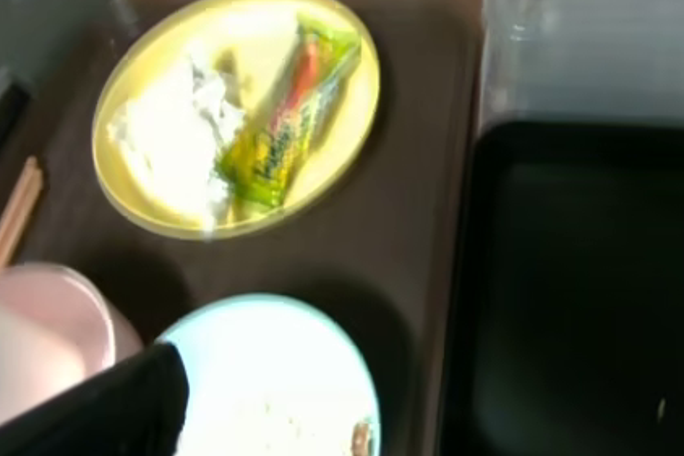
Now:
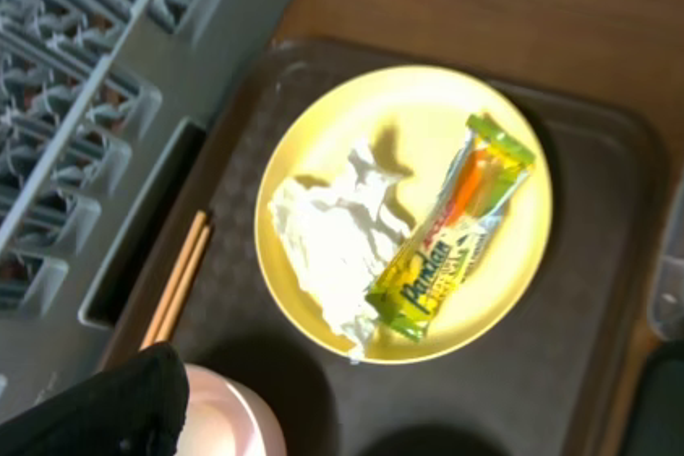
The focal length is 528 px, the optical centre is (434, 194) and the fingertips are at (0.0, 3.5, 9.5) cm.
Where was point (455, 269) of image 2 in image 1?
[300, 140]
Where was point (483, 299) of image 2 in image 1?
[334, 161]
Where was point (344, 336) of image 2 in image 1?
[196, 220]
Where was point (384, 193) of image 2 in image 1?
[225, 94]
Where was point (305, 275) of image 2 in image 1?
[149, 178]
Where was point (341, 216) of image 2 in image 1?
[180, 110]
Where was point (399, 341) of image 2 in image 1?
[255, 214]
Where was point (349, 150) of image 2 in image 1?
[185, 65]
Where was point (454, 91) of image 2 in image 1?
[283, 4]
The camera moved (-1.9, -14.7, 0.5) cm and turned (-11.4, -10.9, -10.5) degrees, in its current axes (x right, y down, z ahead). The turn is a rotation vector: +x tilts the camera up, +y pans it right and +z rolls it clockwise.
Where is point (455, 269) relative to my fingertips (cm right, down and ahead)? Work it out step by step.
Match in image 1: (300, 140)
Lens distortion: small
With the camera's turn undone = (300, 140) rotated by (11.4, 10.9, 10.5) degrees = (421, 18)
Disparity in y = 18 - 269 = -251 px
Pixels from centre = 18 - 194 = -176 px
Depth = (focal length * move down - pixels from centre * move ahead) / disparity = (528 * (-14.7) - (-176) * 0.5) / (-251) = (-7761.6 - (-88)) / (-251) = -7673.6 / (-251) = 30.6 cm
Right of the camera = (x - centre x) * depth / focal length = (455 - 434) * 30.6 / 528 = 1.2 cm
Down from the camera = (y - centre y) * depth / focal length = (269 - 194) * 30.6 / 528 = 4.3 cm
From the fingertips = (right, down, depth) - fingertips = (1.2, 4.3, 30.6) - (0.0, 3.5, 9.5) = (1.2, 0.8, 21.1) cm
Would the fingertips close on that exact spot? no
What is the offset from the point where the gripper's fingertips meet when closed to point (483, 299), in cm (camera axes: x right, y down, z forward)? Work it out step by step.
Match in image 1: (334, 161)
Lens distortion: small
With the camera's turn undone = (334, 161) rotated by (11.4, 10.9, 10.5) degrees = (451, 45)
Disparity in y = 45 - 299 = -254 px
Pixels from centre = 45 - 194 = -149 px
Depth = (focal length * move down - pixels from centre * move ahead) / disparity = (528 * (-14.7) - (-149) * 0.5) / (-254) = (-7761.6 - (-74.5)) / (-254) = -7687.1 / (-254) = 30.3 cm
Right of the camera = (x - centre x) * depth / focal length = (483 - 434) * 30.3 / 528 = 2.8 cm
Down from the camera = (y - centre y) * depth / focal length = (299 - 194) * 30.3 / 528 = 6.0 cm
From the fingertips = (right, down, depth) - fingertips = (2.8, 6.0, 30.3) - (0.0, 3.5, 9.5) = (2.8, 2.5, 20.8) cm
Would the fingertips close on that exact spot? no
